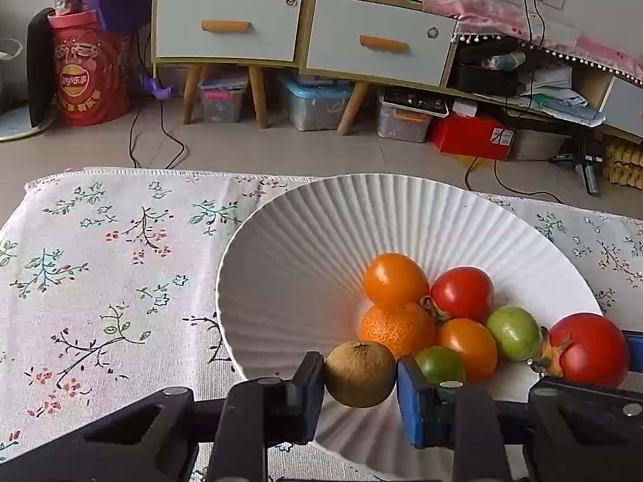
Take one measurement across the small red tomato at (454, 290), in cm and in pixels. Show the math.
Physical size ≈ 3.5 cm
Endpoints: (431, 287), (493, 296)
Size in the image = √((493 - 431)² + (296 - 287)²) = 63 px
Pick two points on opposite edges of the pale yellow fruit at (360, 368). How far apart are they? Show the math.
Physical size ≈ 2.3 cm
Endpoints: (360, 341), (360, 407)
Size in the image = 407 - 341 = 66 px
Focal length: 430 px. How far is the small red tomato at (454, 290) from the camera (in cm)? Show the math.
Distance from the camera = focal length × physical size / size in the image = 430 × 3.5 / 63 = 23.9 cm
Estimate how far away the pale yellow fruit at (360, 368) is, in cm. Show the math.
Distance from the camera = focal length × physical size / size in the image = 430 × 2.3 / 66 = 15.0 cm
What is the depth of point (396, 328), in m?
0.20
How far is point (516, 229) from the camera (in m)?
0.27
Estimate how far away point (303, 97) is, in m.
1.08
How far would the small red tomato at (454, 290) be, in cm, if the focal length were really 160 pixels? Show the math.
Distance from the camera = focal length × physical size / size in the image = 160 × 3.5 / 63 = 8.9 cm
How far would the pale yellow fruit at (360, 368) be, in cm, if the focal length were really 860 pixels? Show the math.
Distance from the camera = focal length × physical size / size in the image = 860 × 2.3 / 66 = 30.0 cm
